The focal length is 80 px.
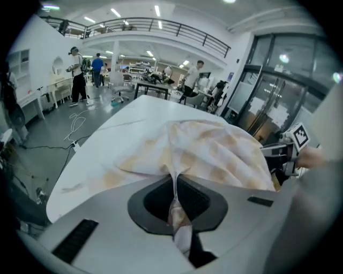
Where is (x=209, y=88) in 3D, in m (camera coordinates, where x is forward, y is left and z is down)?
(3.382, -1.796, -2.318)

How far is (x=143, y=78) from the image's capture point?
1354 millimetres

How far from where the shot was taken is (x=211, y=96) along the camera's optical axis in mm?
2670

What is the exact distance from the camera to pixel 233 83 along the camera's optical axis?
2.360m

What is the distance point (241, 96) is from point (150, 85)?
3.167 meters

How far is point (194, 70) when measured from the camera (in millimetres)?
1918

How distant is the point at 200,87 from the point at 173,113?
14.851 feet

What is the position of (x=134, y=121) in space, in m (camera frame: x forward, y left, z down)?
(0.272, 0.134, -0.054)

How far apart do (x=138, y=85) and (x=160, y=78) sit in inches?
22.89

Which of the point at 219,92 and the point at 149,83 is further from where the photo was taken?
the point at 219,92

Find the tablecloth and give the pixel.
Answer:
[214, 156]

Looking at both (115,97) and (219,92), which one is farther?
(219,92)

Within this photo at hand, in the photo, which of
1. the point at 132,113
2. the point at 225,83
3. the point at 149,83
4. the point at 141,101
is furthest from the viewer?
the point at 225,83

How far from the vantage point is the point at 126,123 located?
0.252 meters

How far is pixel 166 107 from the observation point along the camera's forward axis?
45.1 centimetres

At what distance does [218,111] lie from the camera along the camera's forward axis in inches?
123.39

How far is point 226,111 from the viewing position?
10.198 feet

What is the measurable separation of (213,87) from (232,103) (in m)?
1.283
